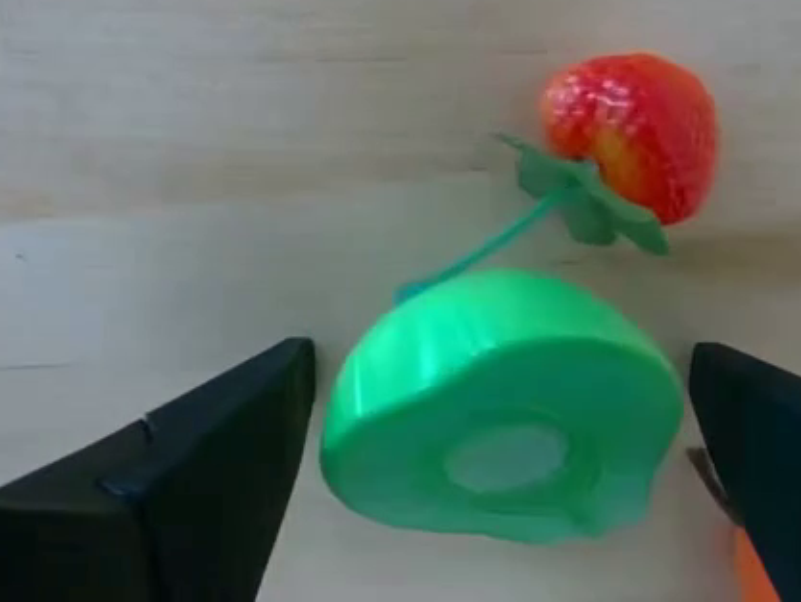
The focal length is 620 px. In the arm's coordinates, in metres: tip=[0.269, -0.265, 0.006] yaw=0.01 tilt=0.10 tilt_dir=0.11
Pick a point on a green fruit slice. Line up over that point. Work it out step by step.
Green fruit slice: pixel (500, 404)
Spot straight below the gripper: (499, 370)
Error right in the picture ≈ -0.004 m
Error up in the picture ≈ 0.007 m, ignoring height (the point only appears below the landing spot because of the viewpoint)
Picture right, in the arm's axes = (cos(yaw), sin(yaw)) = (cos(0.01), sin(0.01)) = (1.000, 0.010)
Picture up, in the arm's axes = (-sin(yaw), cos(yaw)) = (-0.010, 1.000)
Move = error right × picture right + error up × picture up = -0.004 × (1.000, 0.010) + 0.007 × (-0.010, 1.000) = (-0.004, 0.007) m
Goal = tip + move = (0.269, -0.265) + (-0.004, 0.007) = (0.265, -0.258) m
Distance to move = √((-0.004)² + 0.007²) = 0.008 m
Lined up to begin with (within 0.02 m)? 0.008 < 0.02, so yes
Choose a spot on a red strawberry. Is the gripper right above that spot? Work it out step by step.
Red strawberry: pixel (634, 129)
Spot straight below the gripper: (499, 370)
Error right in the picture ≈ 0.017 m
Error up in the picture ≈ 0.043 m
Picture right, in the arm's axes = (cos(yaw), sin(yaw)) = (cos(0.01), sin(0.01)) = (1.000, 0.010)
Picture up, in the arm's axes = (-sin(yaw), cos(yaw)) = (-0.010, 1.000)
Move = error right × picture right + error up × picture up = 0.017 × (1.000, 0.010) + 0.043 × (-0.010, 1.000) = (0.017, 0.043) m
Goal = tip + move = (0.269, -0.265) + (0.017, 0.043) = (0.286, -0.222) m
Distance to move = √(0.017² + 0.043²) = 0.046 m
Lined up (within 0.02 m)? 0.046 ≥ 0.02, so no
